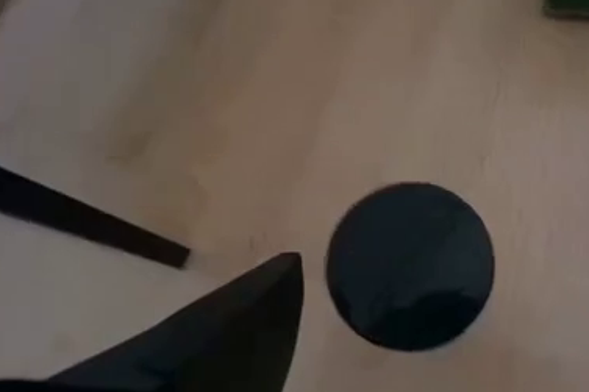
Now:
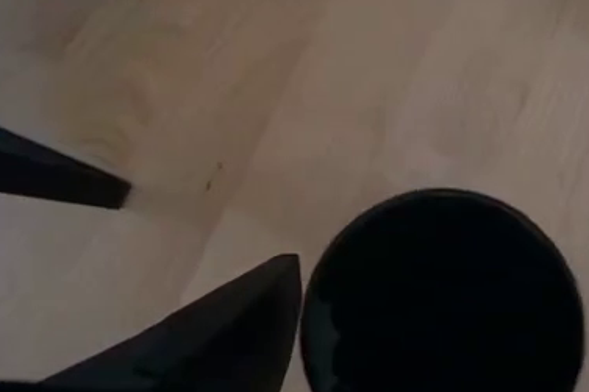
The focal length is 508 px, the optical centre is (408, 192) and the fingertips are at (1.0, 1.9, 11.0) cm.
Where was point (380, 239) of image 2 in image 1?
[371, 223]
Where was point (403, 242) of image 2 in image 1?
[385, 224]
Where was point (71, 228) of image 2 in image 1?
[145, 287]
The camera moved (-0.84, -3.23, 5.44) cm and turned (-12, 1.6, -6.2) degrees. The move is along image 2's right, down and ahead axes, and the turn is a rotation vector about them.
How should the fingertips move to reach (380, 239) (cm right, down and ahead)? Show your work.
Same point in image 1: (371, 223)
Lens distortion: small
Corrected for the turn = (371, 223) rotated by (12, -1.6, 6.2) degrees = (359, 111)
Disparity in y = 111 - 239 = -128 px
Pixels from centre = 111 - 192 = -81 px
Depth = (focal length * move down - pixels from centre * move ahead) / disparity = (508 * (-3.23) - (-81) * 5.44) / (-128) = (-1640.84 - (-440.64)) / (-128) = -1200.2 / (-128) = 9.4 cm
Right of the camera = (x - centre x) * depth / focal length = (380 - 408) * 9.4 / 508 = -0.5 cm
Down from the camera = (y - centre y) * depth / focal length = (239 - 192) * 9.4 / 508 = 0.9 cm
Offset = (right, down, depth) - fingertips = (-0.5, 0.9, 9.4) - (1.0, 1.9, 11.0) = (-1.5, -1.0, -1.6) cm
Would closing now pinch that exact spot? maybe
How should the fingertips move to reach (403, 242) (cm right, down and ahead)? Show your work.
Same point in image 1: (385, 224)
Lens distortion: small
Corrected for the turn = (385, 224) rotated by (12, -1.6, 6.2) degrees = (373, 114)
Disparity in y = 114 - 242 = -128 px
Pixels from centre = 114 - 192 = -78 px
Depth = (focal length * move down - pixels from centre * move ahead) / disparity = (508 * (-3.23) - (-78) * 5.44) / (-128) = (-1640.84 - (-424.32)) / (-128) = -1216.52 / (-128) = 9.5 cm
Right of the camera = (x - centre x) * depth / focal length = (403 - 408) * 9.5 / 508 = -0.1 cm
Down from the camera = (y - centre y) * depth / focal length = (242 - 192) * 9.5 / 508 = 0.9 cm
Offset = (right, down, depth) - fingertips = (-0.1, 0.9, 9.5) - (1.0, 1.9, 11.0) = (-1.1, -1.0, -1.5) cm
Would closing now pinch that exact spot? maybe
